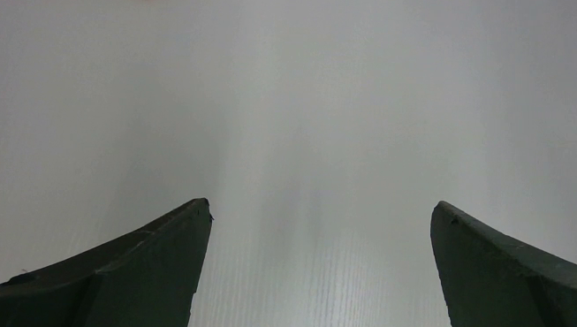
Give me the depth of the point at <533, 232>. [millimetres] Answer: About 354 mm.
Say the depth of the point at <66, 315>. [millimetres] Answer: About 71 mm.
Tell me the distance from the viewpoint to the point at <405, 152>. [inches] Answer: About 13.3 in.
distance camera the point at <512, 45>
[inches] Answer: About 15.8 in.
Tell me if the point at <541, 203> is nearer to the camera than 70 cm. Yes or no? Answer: Yes.
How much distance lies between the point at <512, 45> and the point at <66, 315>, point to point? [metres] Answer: About 0.467 m.
